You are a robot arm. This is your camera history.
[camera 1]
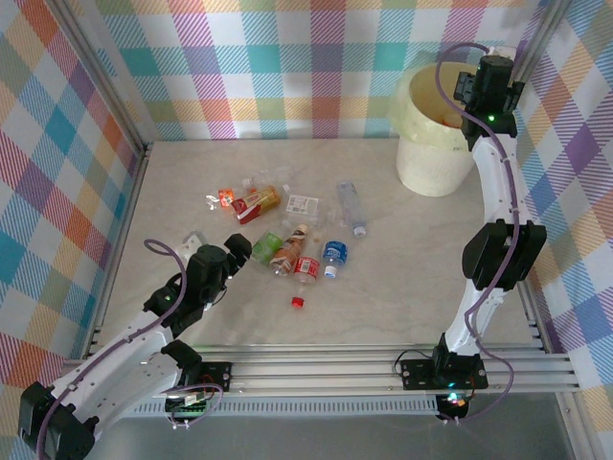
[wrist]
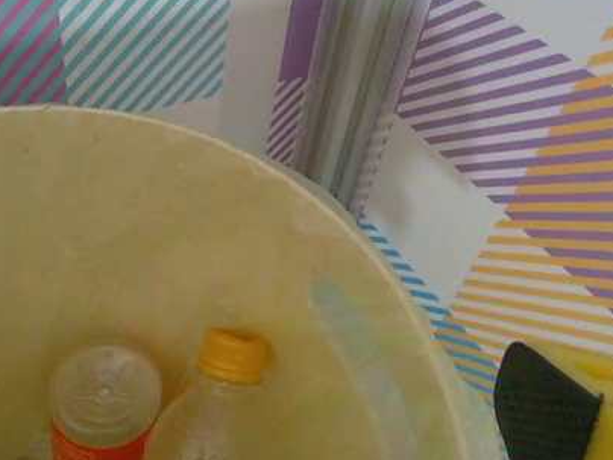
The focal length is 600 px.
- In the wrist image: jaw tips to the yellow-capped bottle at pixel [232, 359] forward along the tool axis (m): 0.132
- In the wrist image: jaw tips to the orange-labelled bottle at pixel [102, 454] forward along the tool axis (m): 0.126
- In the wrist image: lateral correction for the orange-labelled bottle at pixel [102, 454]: left
